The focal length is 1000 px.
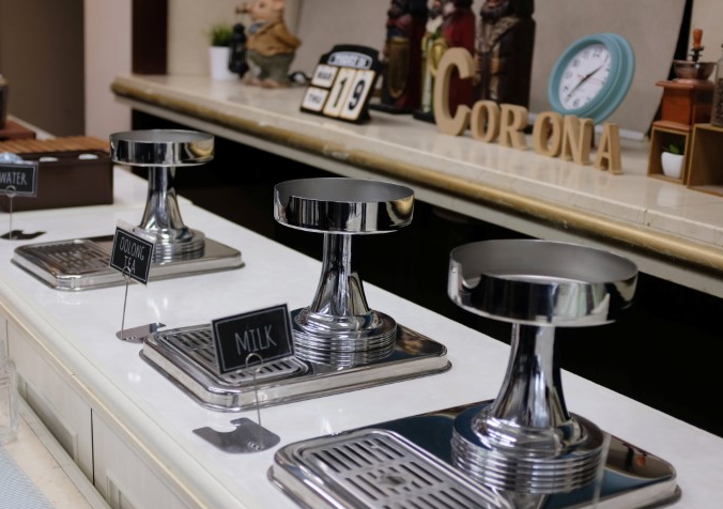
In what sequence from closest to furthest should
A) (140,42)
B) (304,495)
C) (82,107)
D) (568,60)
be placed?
(304,495), (568,60), (140,42), (82,107)

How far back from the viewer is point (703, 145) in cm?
225

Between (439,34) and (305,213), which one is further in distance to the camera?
(439,34)

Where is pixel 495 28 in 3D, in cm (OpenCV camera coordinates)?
(39, -65, 290)

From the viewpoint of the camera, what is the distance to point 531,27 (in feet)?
9.47

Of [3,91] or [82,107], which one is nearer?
[3,91]

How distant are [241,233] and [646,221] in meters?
0.81

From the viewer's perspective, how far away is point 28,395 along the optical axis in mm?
1536

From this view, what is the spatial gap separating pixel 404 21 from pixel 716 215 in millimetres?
1629

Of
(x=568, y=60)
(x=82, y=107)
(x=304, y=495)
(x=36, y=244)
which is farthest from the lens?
(x=82, y=107)

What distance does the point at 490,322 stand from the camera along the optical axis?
265cm

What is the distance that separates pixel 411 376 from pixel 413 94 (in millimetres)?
2268

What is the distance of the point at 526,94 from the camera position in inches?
117

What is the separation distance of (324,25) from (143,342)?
3374mm

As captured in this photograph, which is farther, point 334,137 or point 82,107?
point 82,107

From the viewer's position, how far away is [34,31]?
6109mm

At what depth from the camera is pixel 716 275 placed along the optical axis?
186 centimetres

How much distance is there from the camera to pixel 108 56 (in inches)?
184

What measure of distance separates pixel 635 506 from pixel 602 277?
24 cm

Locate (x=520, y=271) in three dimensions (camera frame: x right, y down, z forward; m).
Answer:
(0.17, 0.02, 1.08)

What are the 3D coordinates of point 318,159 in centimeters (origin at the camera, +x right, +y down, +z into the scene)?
(-13, -29, 308)

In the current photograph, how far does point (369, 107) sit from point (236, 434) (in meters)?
2.35

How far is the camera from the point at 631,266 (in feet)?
3.30
